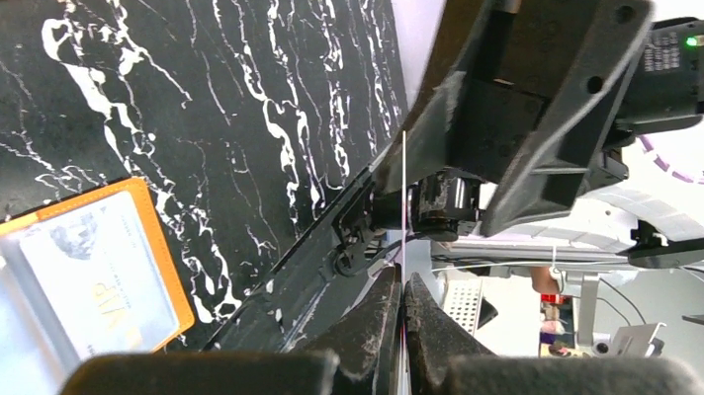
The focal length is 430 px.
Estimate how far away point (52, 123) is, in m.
0.209
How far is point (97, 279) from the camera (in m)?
0.221
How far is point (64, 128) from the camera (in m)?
0.214
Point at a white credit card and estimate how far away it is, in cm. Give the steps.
Position in the image: (84, 248)
Endpoints: (50, 303), (156, 263)
Span in pixels = sqrt((156 - 50)**2 + (303 - 263)**2) = 113 px
True span ~ 5.7 cm
Distance = focal length * true span / span in pixels = 430 * 5.7 / 113 = 21.7 cm
